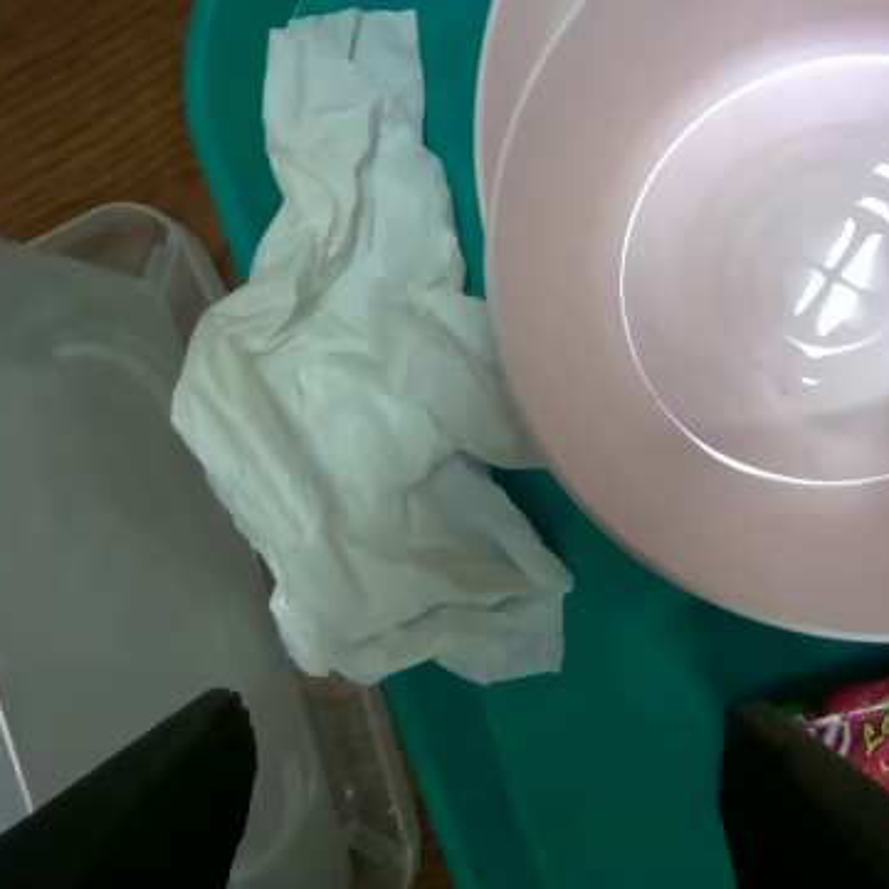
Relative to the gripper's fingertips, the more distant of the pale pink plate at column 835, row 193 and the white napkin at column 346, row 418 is the pale pink plate.
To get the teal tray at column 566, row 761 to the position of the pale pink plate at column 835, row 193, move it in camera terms 5.1 centimeters right, 12.5 centimeters up and 2.8 centimeters back.
